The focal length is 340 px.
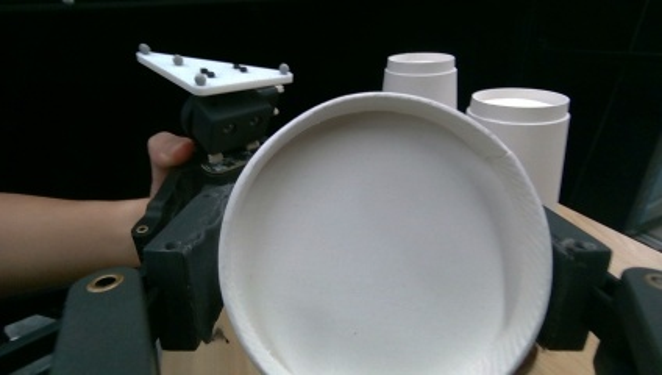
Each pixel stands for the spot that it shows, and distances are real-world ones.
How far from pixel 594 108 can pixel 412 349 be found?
1.501 meters

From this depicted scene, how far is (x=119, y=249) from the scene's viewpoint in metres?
0.306

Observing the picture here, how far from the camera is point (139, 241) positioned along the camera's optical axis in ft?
0.539

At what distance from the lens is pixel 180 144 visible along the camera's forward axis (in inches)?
8.23

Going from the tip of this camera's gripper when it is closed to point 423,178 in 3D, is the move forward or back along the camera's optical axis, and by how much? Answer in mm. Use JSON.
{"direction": "back", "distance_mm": 29}

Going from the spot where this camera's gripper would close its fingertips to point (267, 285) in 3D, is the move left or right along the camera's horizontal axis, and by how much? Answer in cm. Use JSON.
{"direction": "left", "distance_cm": 2.3}

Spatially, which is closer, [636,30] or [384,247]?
[384,247]

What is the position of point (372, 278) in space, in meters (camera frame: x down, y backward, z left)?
(0.022, -0.082, -0.010)

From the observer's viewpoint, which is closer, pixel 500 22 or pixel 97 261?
pixel 97 261

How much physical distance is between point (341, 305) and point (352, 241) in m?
0.015

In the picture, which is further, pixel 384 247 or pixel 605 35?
pixel 605 35

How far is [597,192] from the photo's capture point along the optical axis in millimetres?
1341

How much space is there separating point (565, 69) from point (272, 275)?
1.541 m

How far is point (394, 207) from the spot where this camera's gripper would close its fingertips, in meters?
0.030

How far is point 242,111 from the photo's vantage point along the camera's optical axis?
0.629ft

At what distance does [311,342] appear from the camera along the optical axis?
7.8 cm

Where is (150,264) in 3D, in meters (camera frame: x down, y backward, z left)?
(0.015, -0.066, 0.035)

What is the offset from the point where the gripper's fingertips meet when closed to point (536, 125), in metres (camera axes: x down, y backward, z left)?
(-0.045, -0.099, -0.120)

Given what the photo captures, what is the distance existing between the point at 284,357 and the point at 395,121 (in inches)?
2.38

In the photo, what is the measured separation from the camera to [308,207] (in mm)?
83

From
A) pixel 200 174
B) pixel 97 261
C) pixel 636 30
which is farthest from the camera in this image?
pixel 636 30

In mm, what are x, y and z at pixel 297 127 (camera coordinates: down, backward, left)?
(-14, -78, 7)

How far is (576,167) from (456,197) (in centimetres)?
156.6

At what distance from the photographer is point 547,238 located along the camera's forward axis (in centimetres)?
7.1

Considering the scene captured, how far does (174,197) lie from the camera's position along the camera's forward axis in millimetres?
182

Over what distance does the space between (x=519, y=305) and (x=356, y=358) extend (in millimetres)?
38

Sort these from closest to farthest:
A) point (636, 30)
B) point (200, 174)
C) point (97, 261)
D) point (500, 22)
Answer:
point (200, 174)
point (97, 261)
point (636, 30)
point (500, 22)
